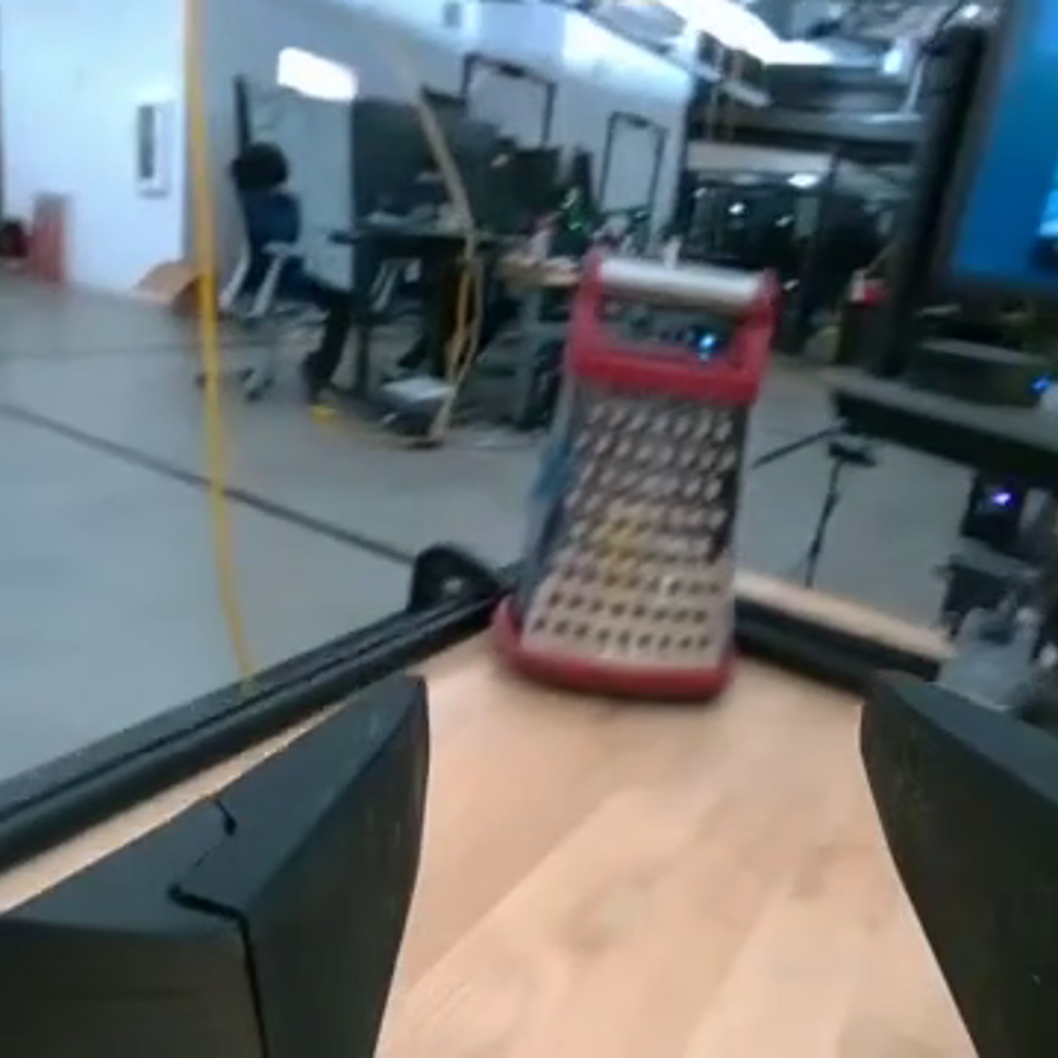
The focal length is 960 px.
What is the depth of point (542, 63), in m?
5.272
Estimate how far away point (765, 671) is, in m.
0.653
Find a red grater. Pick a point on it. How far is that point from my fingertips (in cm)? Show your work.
Where the fingertips would meet: pixel (642, 705), depth ~ 11.0 cm
Red grater: pixel (633, 483), depth ~ 55.4 cm
Forward = object depth - fingertip depth = 55.4 - 11.0 = 44.4 cm
Right of the fingertips ~ 3.6 cm
Down from the fingertips ~ -5.1 cm
Distance = sqrt(forward**2 + right**2 + down**2) = sqrt(44.4**2 + 3.6**2 + (-5.1)**2) = 44.8 cm
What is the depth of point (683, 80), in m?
5.191
